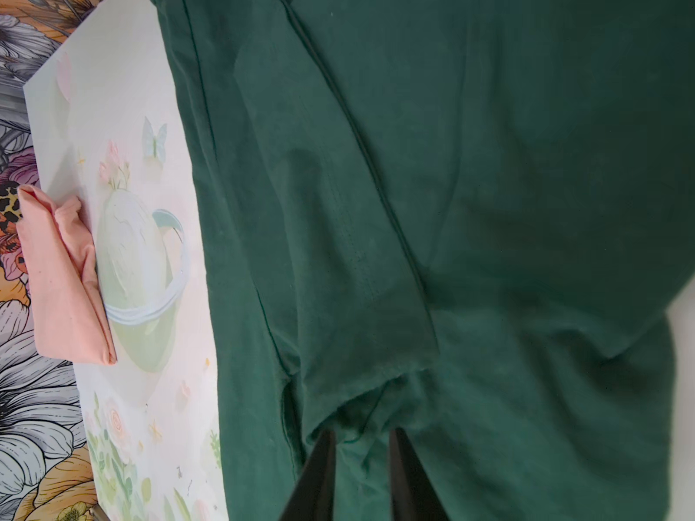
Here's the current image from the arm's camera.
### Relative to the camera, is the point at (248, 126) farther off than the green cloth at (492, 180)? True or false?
True.

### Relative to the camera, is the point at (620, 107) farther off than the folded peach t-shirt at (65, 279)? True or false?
False.

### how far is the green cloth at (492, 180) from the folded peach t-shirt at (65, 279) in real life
51.2 centimetres.

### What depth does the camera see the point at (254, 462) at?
22.9 centimetres.

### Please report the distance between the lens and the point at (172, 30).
19.1 centimetres.

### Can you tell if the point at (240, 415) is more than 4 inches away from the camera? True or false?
True.

